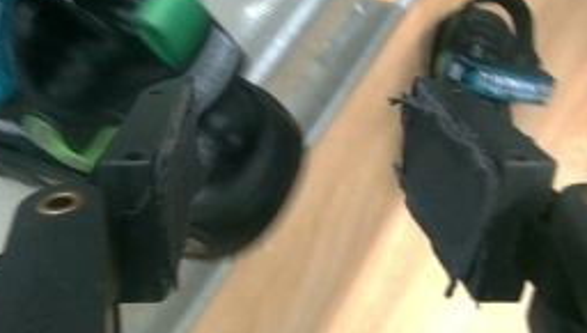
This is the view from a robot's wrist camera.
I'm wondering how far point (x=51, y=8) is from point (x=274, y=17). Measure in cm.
Close to 10.6 cm.

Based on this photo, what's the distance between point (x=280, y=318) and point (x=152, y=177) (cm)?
Best guess: 32.0 cm.

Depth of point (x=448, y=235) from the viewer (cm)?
9.5 cm.

